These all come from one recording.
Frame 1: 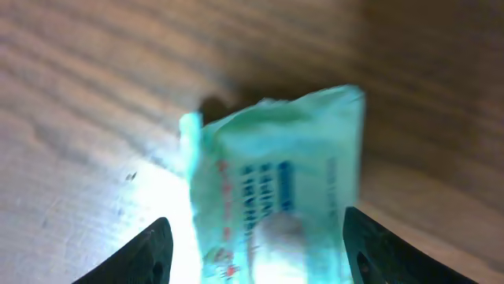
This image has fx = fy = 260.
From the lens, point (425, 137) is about 11 centimeters away.
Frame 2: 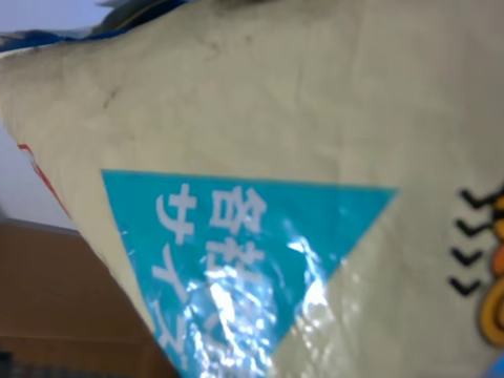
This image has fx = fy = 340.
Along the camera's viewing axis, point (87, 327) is 74 centimeters out.
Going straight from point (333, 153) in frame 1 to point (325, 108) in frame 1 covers 2 centimeters.
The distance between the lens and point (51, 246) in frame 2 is 73 centimeters.
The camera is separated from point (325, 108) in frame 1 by 10 centimeters.
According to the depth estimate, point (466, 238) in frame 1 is 12 centimeters from the camera.
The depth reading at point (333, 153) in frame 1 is 10 centimeters.
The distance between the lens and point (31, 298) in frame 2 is 70 centimeters.
